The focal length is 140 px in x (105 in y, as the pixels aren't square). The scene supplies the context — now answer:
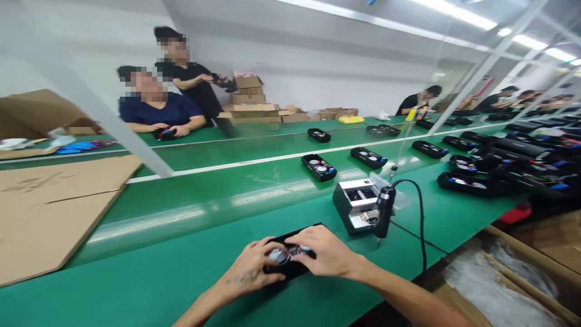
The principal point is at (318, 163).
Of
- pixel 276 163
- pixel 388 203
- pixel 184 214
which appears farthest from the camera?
pixel 276 163

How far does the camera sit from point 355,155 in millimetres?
910

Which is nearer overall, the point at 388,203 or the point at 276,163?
the point at 388,203

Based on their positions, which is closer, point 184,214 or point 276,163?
point 184,214

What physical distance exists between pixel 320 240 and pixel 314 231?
3.7cm

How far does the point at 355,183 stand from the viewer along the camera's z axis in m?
0.497

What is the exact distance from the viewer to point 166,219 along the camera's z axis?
43.7cm

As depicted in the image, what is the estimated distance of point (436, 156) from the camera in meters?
1.004

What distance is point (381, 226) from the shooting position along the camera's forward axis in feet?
1.346

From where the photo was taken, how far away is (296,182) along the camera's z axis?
27.11 inches

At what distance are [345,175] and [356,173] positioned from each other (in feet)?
0.222

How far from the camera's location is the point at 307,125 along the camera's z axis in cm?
139.4

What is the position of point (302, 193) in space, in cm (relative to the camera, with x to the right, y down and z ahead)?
(-6.9, 16.8, 59.9)

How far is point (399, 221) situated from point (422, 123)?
1772mm

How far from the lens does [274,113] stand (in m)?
1.107

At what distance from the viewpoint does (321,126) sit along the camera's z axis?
1427 millimetres

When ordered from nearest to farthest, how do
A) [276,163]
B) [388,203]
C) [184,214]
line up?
1. [388,203]
2. [184,214]
3. [276,163]

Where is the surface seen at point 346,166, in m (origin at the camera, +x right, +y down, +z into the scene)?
(0.166, 0.031, 0.869)

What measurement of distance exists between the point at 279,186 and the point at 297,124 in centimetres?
98.7

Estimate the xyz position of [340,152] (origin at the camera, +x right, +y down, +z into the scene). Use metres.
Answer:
(0.134, -0.085, 0.892)

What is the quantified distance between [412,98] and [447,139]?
4.592 feet

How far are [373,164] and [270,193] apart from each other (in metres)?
0.618
